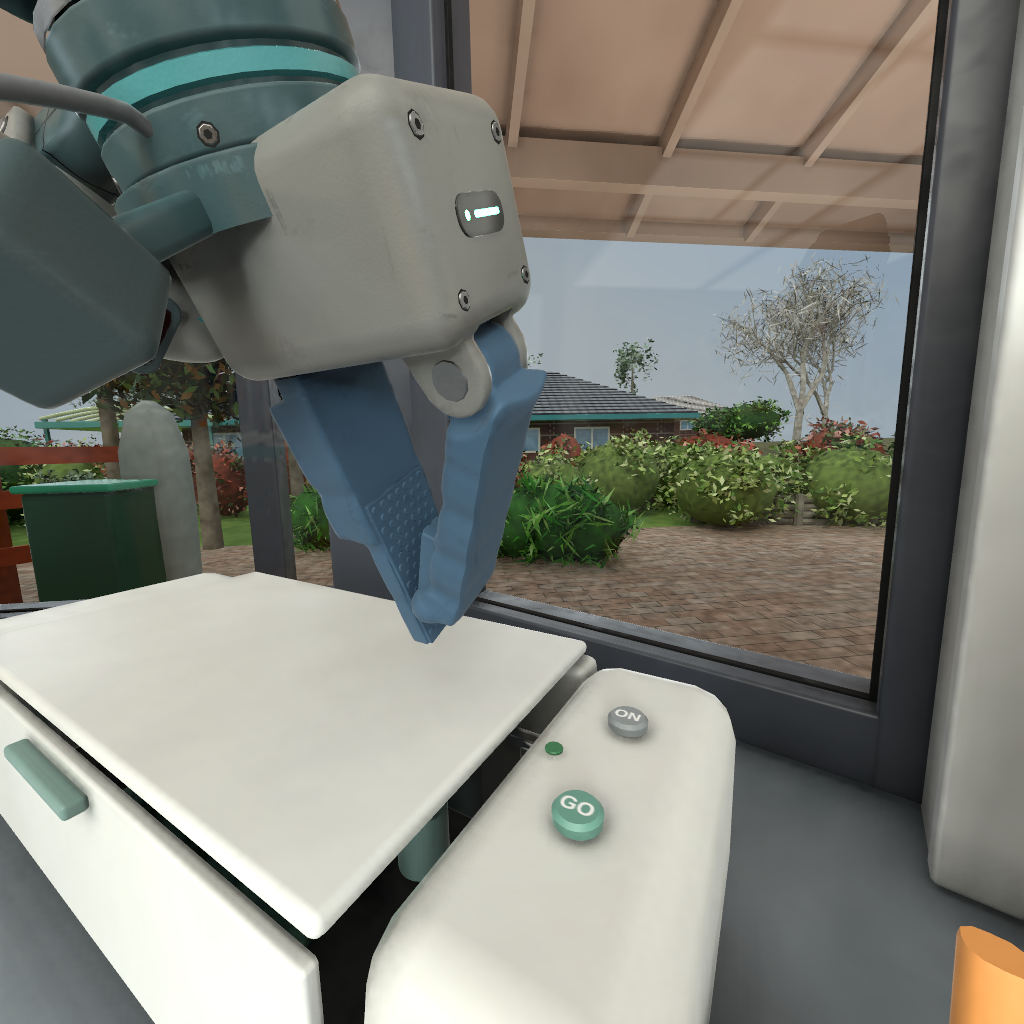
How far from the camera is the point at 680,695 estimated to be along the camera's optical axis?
232 millimetres

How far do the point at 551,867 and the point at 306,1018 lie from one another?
73 millimetres

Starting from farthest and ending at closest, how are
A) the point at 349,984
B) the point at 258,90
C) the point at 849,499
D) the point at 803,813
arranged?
the point at 849,499
the point at 803,813
the point at 349,984
the point at 258,90

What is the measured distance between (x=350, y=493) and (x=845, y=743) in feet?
1.407

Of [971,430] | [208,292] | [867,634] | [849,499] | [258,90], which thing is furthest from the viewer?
[849,499]

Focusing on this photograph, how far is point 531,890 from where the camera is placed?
0.131 m

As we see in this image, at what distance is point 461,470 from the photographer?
0.122m

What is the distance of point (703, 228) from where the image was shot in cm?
266.5

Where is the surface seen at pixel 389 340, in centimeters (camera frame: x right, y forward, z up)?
(-2.7, 9.8, 3.7)

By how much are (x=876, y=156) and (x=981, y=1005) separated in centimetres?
343.4

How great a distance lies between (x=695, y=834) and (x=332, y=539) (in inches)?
22.65

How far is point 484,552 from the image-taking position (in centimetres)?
15.8

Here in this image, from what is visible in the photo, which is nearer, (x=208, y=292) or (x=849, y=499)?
(x=208, y=292)

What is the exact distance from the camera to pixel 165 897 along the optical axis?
0.158 meters

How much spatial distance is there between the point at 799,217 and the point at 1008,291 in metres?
3.267

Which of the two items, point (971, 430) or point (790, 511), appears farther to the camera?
point (790, 511)

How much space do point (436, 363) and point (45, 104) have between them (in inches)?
2.87

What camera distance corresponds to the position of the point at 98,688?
0.781 ft

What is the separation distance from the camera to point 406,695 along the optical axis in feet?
0.740

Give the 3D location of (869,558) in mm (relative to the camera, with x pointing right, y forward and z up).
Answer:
(3591, 4516, -467)

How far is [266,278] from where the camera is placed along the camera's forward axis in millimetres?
103

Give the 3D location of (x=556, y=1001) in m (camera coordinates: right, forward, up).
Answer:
(0.010, 0.105, -0.115)

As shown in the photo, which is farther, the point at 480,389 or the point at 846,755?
the point at 846,755
